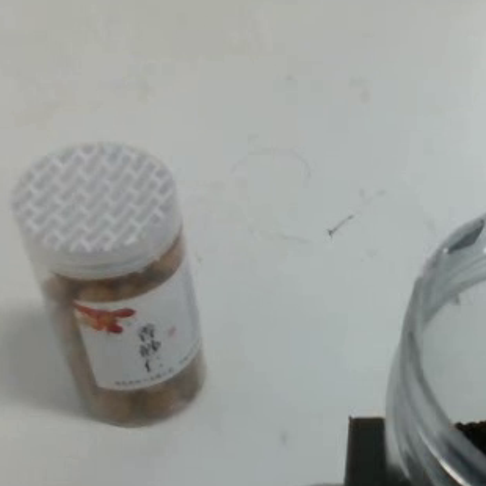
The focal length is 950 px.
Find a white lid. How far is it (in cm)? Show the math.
Position in the image: (96, 206)
Edges: (19, 226), (176, 195)
Apparent size = sqrt((176 - 19)^2 + (226 - 195)^2) = 160 px
Real size ≈ 6.1 cm
Distance from the camera = focal length * real size / apparent size = 950 * 6.1 / 160 = 36.2 cm
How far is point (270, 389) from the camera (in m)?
0.471
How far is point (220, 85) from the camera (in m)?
0.623
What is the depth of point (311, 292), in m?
0.512
